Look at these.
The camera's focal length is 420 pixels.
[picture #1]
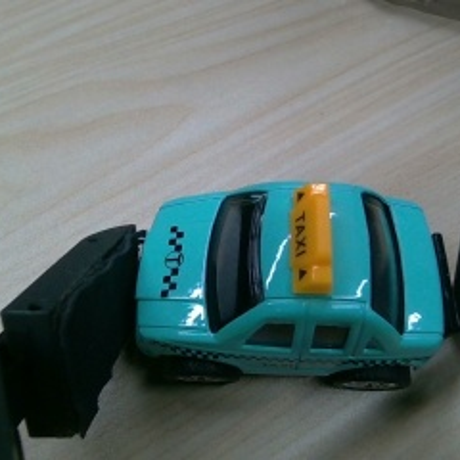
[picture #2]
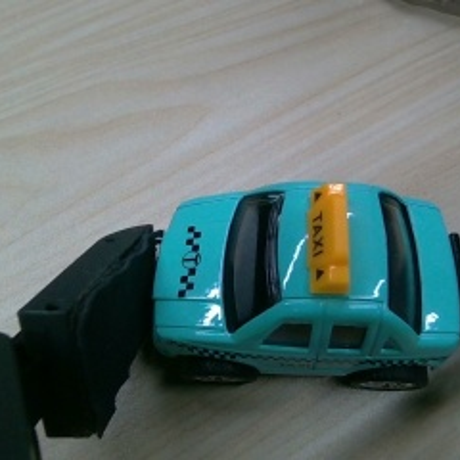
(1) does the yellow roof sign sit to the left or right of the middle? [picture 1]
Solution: Right
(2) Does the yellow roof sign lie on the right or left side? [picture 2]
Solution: Right
